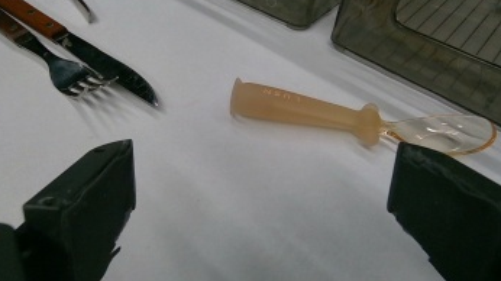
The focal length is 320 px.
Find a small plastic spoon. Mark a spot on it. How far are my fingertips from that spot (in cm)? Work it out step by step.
Where the fingertips would meet: at (255, 150), depth ≈ 11.2 cm
Small plastic spoon: at (456, 135), depth ≈ 16.6 cm
Ahead = object depth - fingertip depth = 16.6 - 11.2 = 5.4 cm
Right of the fingertips ≈ 11.2 cm
Down from the fingertips ≈ -0.5 cm
Straight-line distance = √(ahead² + right² + down²) = √(5.4² + 11.2² + (-0.5)²) = 12.4 cm
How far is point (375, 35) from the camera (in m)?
0.19
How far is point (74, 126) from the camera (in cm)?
17.4
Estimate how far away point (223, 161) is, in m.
0.16
